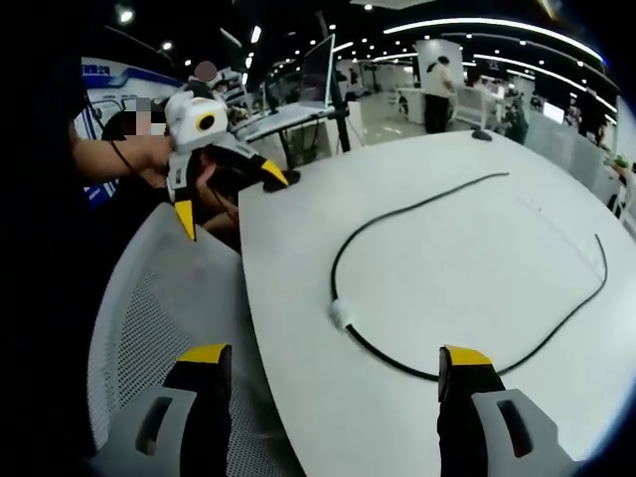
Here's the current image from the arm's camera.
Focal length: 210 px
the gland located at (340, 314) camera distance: 231 mm
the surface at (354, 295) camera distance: 254 mm
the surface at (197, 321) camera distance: 211 mm
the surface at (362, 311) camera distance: 237 mm
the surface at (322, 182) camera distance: 484 mm
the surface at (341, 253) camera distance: 303 mm
